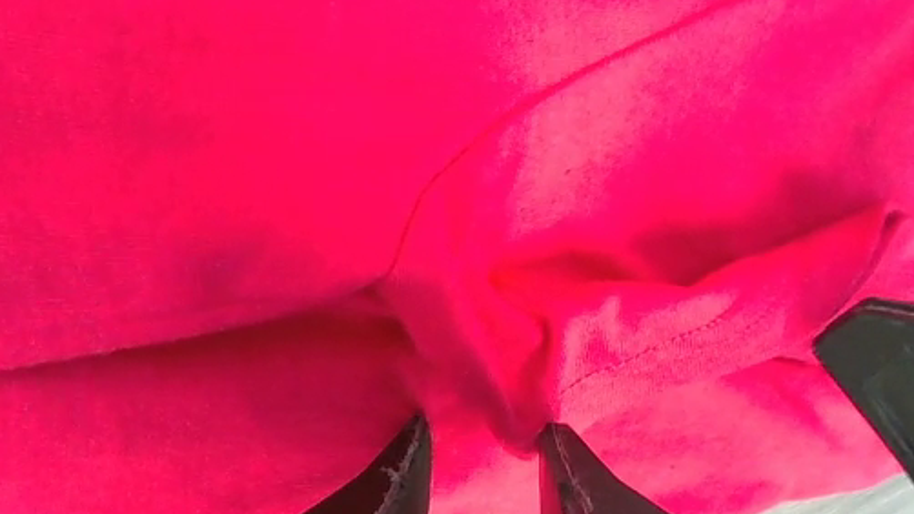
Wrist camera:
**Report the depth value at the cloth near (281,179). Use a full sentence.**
Seen from the camera, the cloth near (281,179) lies at a depth of 0.106 m.

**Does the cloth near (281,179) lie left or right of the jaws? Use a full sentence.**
In this image, the cloth near (281,179) sits on the gripper's left.

